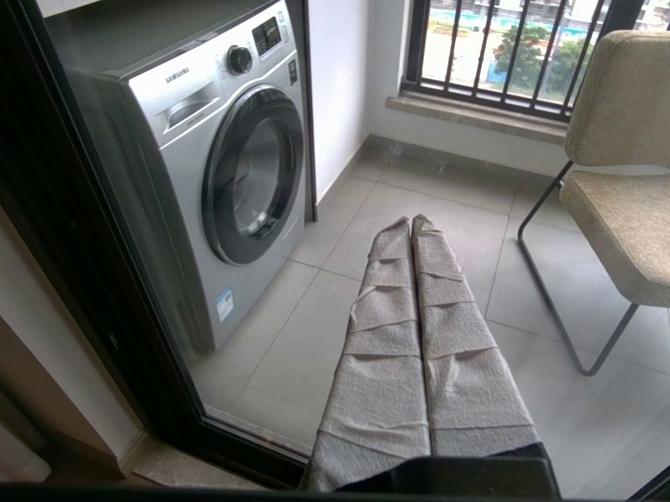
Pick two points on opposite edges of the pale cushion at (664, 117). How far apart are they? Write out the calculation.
True span ≈ 40.4 cm
Opposite edges: (663, 165), (666, 31)
Span in pixels = √((666 - 663)² + (165 - 31)²) = 134 px
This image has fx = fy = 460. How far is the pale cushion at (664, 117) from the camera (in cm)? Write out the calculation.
Depth = focal length × true span / span in pixels = 460 × 40.4 / 134 = 138.7 cm
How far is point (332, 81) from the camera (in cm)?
155.9
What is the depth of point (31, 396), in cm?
96.1
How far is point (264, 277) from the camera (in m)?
1.429
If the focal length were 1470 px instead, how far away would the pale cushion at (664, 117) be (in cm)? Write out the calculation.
Depth = focal length × true span / span in pixels = 1470 × 40.4 / 134 = 443.2 cm
